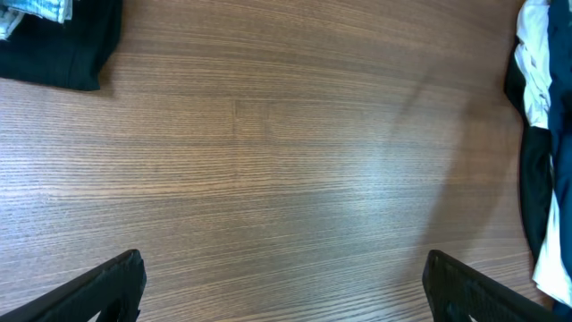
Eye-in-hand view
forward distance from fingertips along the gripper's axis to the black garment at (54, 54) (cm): 17.2
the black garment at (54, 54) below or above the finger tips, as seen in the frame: above
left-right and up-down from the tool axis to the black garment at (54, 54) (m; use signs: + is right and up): [-0.185, 0.049]
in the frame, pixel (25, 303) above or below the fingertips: below
